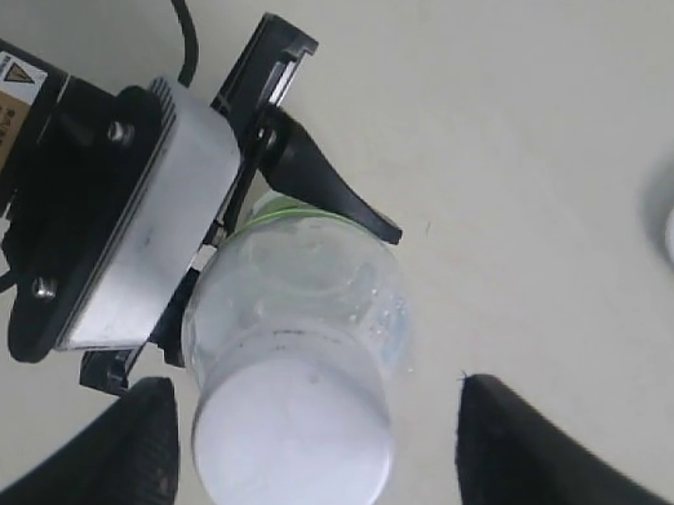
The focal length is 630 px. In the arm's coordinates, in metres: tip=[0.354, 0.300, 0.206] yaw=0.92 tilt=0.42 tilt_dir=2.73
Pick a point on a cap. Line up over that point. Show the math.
Cap: pixel (292, 457)
Going straight down, the gripper lands at: (321, 426)
Offset right in the picture ≈ -0.005 m
Offset up in the picture ≈ -0.005 m
Picture right, in the arm's axes = (cos(yaw), sin(yaw)) = (cos(0.92), sin(0.92)) = (0.606, 0.796)
Picture up, in the arm's axes = (-sin(yaw), cos(yaw)) = (-0.796, 0.606)
Move = offset right × picture right + offset up × picture up = -0.005 × (0.606, 0.796) + (-0.005) × (-0.796, 0.606) = (0.001, -0.007) m
Target = tip + move = (0.354, 0.300) + (0.001, -0.007) = (0.355, 0.293) m
Length of the move = √(0.001² + (-0.007)²) = 0.007 m
Lined up before the move (within 0.02 m)? 0.007 < 0.02, so yes
